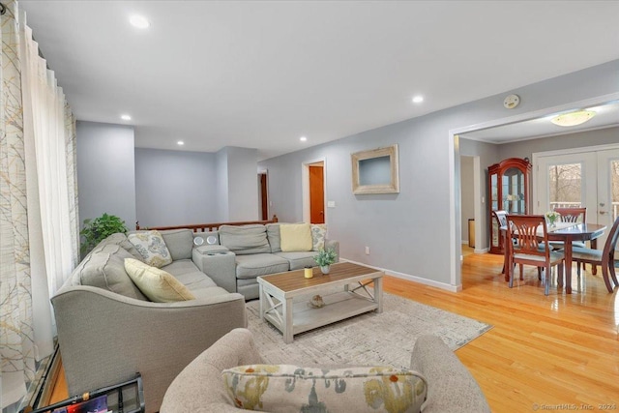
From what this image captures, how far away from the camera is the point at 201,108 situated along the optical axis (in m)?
3.48

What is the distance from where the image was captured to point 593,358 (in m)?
2.11

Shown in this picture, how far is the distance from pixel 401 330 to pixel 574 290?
269 cm

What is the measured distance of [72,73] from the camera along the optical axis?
2490mm

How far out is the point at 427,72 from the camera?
8.46ft

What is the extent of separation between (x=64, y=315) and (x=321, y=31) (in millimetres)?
2239

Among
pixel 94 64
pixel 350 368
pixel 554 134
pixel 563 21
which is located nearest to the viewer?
pixel 350 368

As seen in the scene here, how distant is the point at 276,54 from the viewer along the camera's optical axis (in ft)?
7.30

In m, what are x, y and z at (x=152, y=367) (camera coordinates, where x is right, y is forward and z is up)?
(-0.85, 1.50, -0.87)

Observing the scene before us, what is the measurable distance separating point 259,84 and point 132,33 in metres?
1.15

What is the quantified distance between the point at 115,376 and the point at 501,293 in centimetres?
406

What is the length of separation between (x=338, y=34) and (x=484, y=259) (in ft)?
17.1

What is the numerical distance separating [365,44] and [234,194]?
4330 mm

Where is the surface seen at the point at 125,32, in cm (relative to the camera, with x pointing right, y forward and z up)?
(-125, 189, 118)

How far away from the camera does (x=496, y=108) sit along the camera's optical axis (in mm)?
3199

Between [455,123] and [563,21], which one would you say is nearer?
[563,21]

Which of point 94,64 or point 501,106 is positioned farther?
point 501,106

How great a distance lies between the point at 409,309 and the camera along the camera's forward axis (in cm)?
309

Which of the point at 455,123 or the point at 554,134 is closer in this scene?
the point at 455,123

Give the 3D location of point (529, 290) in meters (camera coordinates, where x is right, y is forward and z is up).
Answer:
(2.87, 3.63, -1.10)

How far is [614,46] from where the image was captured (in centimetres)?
223

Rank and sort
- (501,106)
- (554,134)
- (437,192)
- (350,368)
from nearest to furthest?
(350,368) → (501,106) → (437,192) → (554,134)

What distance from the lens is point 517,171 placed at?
18.9ft
